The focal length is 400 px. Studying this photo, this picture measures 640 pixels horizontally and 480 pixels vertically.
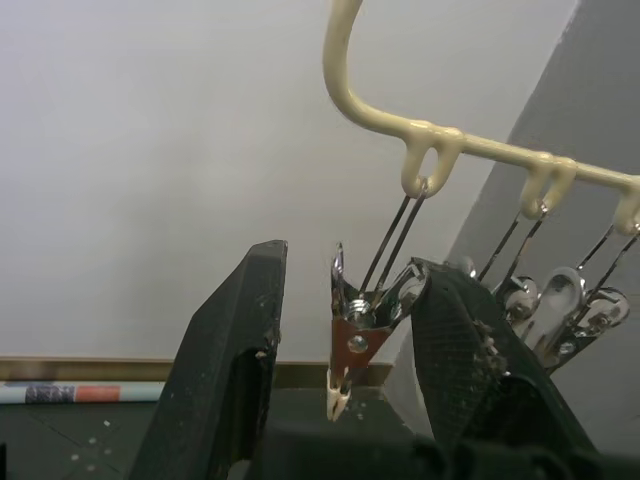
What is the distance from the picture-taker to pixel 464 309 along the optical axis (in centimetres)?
7.5

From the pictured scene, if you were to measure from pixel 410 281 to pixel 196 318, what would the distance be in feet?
0.155

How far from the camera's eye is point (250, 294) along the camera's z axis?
0.075m

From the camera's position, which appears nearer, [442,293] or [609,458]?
[609,458]

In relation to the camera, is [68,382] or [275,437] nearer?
[275,437]

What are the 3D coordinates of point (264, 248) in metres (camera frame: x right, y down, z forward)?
(-0.013, 0.002, 0.093)

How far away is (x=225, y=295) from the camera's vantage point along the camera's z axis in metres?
0.076

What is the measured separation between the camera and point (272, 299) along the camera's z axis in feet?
0.244

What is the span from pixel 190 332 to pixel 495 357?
0.051 m

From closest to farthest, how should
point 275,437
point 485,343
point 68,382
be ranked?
point 275,437 → point 485,343 → point 68,382

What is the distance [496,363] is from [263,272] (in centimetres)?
4.6

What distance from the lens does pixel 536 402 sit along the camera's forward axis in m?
0.061

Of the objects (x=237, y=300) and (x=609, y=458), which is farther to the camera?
(x=237, y=300)

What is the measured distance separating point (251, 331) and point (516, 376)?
0.141ft

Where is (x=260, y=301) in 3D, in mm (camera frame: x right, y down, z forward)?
(-11, 12, 73)

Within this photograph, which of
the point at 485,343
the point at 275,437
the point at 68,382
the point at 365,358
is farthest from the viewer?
the point at 68,382

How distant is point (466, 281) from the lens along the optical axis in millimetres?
84

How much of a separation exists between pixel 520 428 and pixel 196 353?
0.054 metres

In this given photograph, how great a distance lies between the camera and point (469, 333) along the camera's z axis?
7.1cm

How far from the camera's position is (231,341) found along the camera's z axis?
0.064m

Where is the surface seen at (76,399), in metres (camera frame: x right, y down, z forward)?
(-0.534, 0.353, 0.861)

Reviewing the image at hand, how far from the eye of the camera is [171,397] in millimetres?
57

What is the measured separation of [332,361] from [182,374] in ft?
0.186
